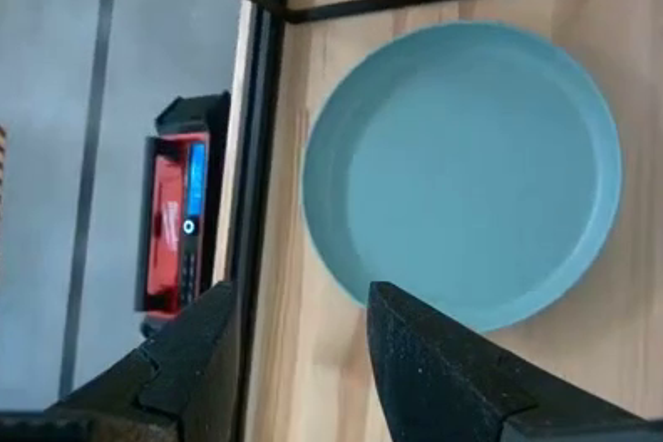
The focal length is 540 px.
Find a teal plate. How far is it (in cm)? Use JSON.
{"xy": [464, 166], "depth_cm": 33.1}
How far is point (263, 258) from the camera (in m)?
0.41
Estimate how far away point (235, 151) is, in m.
0.42
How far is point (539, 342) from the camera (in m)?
0.30
